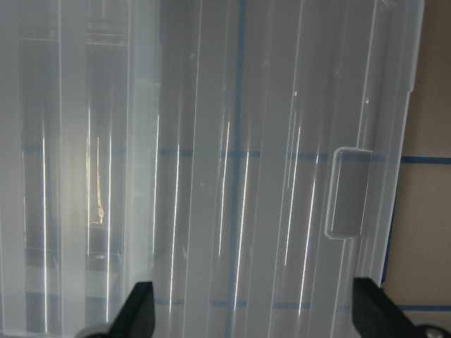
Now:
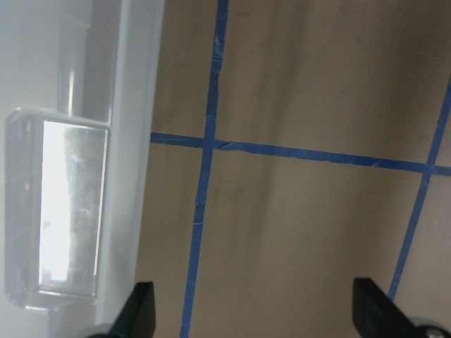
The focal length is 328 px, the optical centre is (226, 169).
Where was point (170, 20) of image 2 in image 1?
[206, 80]
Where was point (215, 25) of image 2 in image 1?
[234, 80]
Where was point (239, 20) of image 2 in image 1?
[249, 75]
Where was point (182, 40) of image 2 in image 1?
[214, 91]
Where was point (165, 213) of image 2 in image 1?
[211, 204]
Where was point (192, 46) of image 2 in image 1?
[221, 94]
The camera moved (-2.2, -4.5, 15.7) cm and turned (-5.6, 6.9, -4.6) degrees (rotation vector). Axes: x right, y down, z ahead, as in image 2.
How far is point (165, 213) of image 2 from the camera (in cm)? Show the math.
In image 1: (211, 204)
Lens distortion: small
With the camera's turn undone = (211, 204) rotated by (5.6, -6.9, 4.6) degrees = (170, 169)
Disparity in y = 169 - 213 = -44 px
Pixels from centre = 169 - 169 = 0 px
Depth = (focal length * move down - pixels from centre * move ahead) / disparity = (328 * (-4.5) - 0 * 15.7) / (-44) = (-1476 - 0) / (-44) = -1476 / (-44) = 33.5 cm
